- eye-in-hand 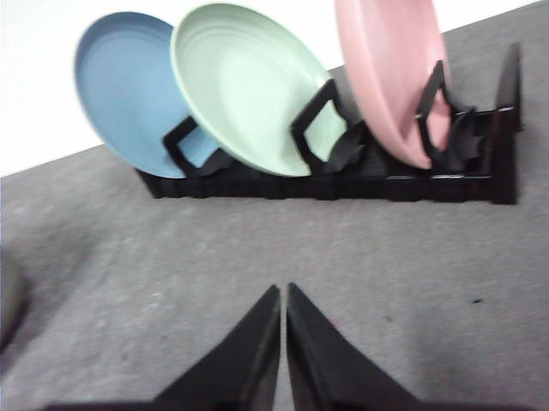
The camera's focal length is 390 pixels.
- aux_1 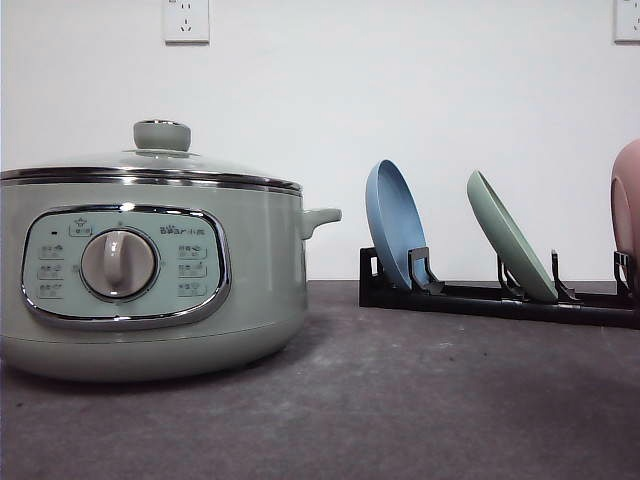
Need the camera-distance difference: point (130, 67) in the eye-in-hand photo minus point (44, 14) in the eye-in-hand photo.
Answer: Around -8in.
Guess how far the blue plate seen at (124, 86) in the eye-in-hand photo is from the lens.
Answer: Around 18in.
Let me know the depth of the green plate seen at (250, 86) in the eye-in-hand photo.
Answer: Around 16in.
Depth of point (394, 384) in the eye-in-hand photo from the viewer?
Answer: Around 3in.
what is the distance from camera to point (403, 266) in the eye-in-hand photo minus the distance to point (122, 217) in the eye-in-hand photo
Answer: Around -8in.
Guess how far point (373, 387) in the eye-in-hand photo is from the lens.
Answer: Around 3in.
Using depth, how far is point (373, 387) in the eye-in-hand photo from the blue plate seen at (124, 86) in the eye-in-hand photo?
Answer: Around 18in.
